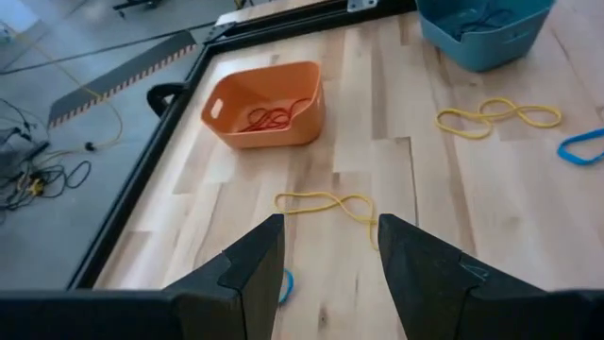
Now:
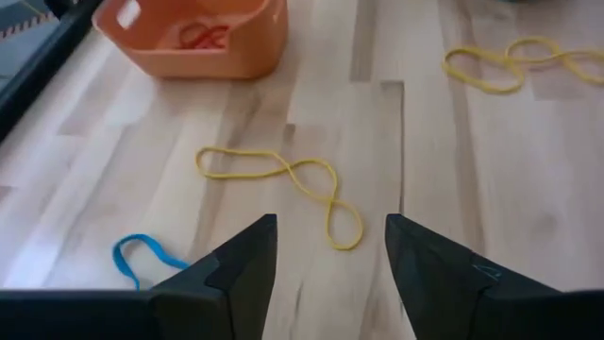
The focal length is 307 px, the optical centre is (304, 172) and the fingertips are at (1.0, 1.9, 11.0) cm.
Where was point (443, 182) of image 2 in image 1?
[443, 204]
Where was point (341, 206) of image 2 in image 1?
[377, 224]
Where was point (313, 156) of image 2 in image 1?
[355, 192]
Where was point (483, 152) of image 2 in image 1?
[468, 181]
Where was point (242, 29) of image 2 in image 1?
[300, 115]
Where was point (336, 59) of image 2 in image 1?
[361, 125]
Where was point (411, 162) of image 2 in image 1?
[421, 192]
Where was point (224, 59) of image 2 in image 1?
[286, 133]
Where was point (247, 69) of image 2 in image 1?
[302, 138]
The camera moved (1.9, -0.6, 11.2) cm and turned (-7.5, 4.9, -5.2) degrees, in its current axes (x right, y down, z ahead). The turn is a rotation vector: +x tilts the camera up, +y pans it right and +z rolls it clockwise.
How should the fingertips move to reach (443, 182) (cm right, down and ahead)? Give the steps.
In image 1: (443, 204)
Lens distortion: small
Corrected for the turn = (443, 204) rotated by (7.5, -4.9, 5.2) degrees = (410, 174)
Parallax in x = 410 − 443 = -33 px
Pixels from centre = 410 − 304 = 106 px
Depth = (focal length × move right − pixels from centre × move ahead) ÷ parallax = (307 × 1.9 − 106 × 11.2) ÷ (-33) = (583.3 − 1187.2) ÷ (-33) = -603.9 ÷ (-33) = 18.3 cm
Right of the camera = (x − centre x) × depth ÷ focal length = (443 − 304) × 18.3 ÷ 307 = 8.3 cm
Down from the camera = (y − centre y) × depth ÷ focal length = (182 − 172) × 18.3 ÷ 307 = 0.6 cm
Offset = (right, down, depth) − fingertips = (8.3, 0.6, 18.3) − (1.0, 1.9, 11.0) = (7.3, -1.3, 7.3) cm
Between the fingers? no
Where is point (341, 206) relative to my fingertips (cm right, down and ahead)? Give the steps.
In image 1: (377, 224)
Lens distortion: small
Corrected for the turn = (377, 224) rotated by (7.5, -4.9, 5.2) degrees = (346, 188)
Parallax in y = 188 − 206 = -18 px
Pixels from centre = 188 − 172 = 16 px
Depth = (focal length × move down − pixels from centre × move ahead) ÷ parallax = (307 × (-0.6) − 16 × 11.2) ÷ (-18) = (-184.2 − 179.2) ÷ (-18) = -363.4 ÷ (-18) = 20.2 cm
Right of the camera = (x − centre x) × depth ÷ focal length = (341 − 304) × 20.2 ÷ 307 = 2.4 cm
Down from the camera = (y − centre y) × depth ÷ focal length = (206 − 172) × 20.2 ÷ 307 = 2.2 cm
Offset = (right, down, depth) − fingertips = (2.4, 2.2, 20.2) − (1.0, 1.9, 11.0) = (1.4, 0.3, 9.2) cm
Between the fingers? no
